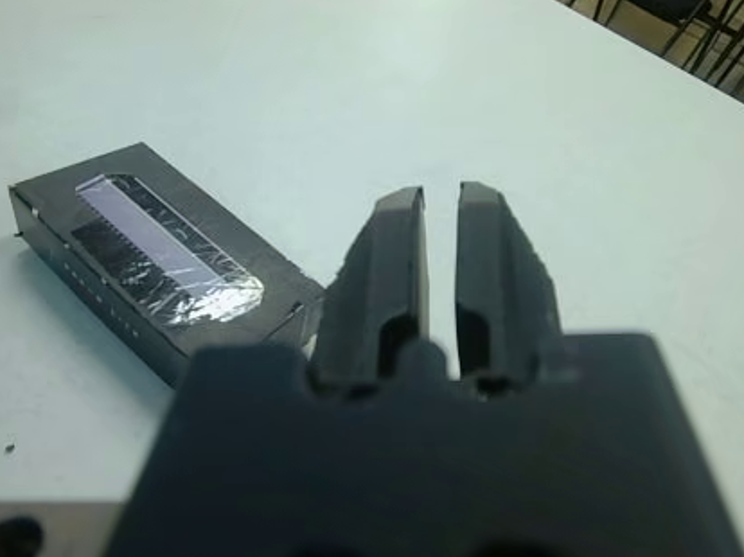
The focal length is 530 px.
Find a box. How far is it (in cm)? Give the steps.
Position in the image: (175, 274)
Opposite edges: (107, 326), (213, 199)
Size in the image = √((213 − 107)² + (326 − 199)²) = 165 px
Real size ≈ 6.3 cm
Distance from the camera = focal length × real size / size in the image = 530 × 6.3 / 165 = 20.2 cm
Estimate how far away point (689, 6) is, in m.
2.039
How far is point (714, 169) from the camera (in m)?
0.460
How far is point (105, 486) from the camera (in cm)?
16.2
